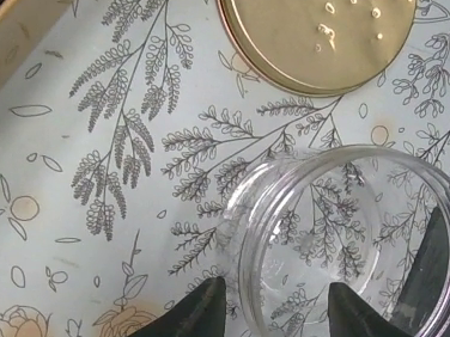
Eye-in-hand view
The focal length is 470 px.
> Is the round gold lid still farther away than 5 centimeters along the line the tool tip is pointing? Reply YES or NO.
YES.
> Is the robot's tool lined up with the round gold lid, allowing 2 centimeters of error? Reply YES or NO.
NO.
